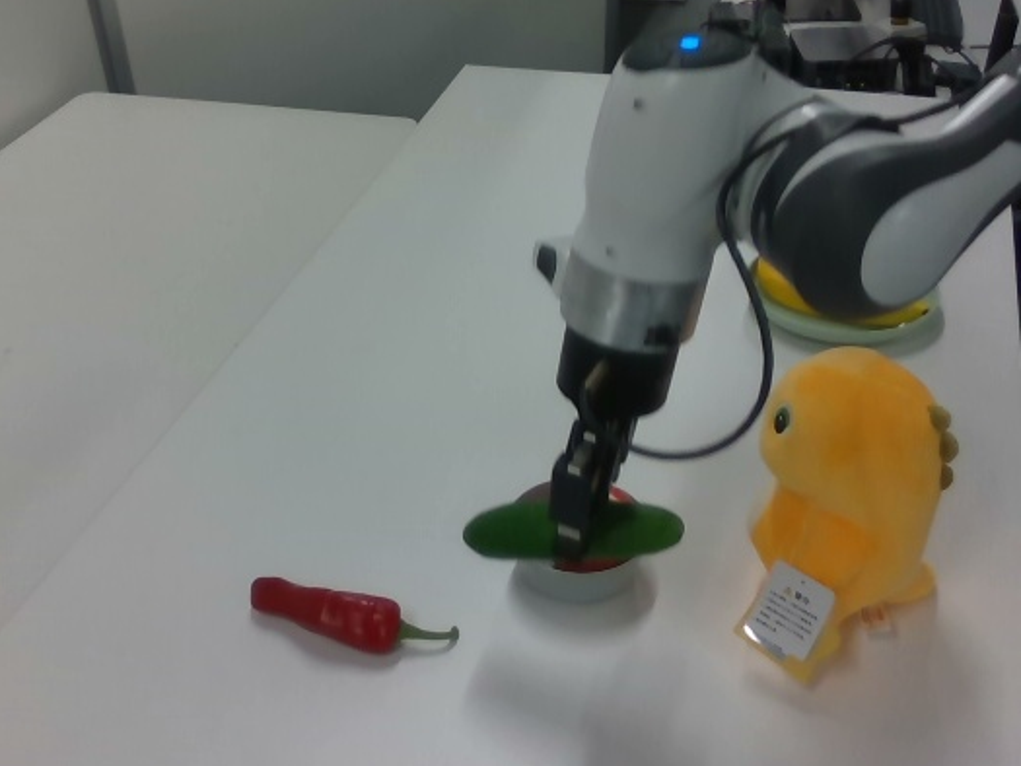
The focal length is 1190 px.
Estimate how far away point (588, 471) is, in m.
0.755
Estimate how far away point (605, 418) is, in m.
0.763
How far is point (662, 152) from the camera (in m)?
0.664
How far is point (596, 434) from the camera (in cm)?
77.1
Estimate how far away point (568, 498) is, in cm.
77.2
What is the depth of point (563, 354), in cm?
77.6
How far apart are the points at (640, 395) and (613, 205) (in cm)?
13.1
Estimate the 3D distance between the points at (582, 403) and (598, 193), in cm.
14.1
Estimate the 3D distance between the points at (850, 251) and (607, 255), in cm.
13.9
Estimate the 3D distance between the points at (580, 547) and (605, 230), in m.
0.238
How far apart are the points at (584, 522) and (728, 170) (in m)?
0.249
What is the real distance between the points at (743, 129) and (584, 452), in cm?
22.4
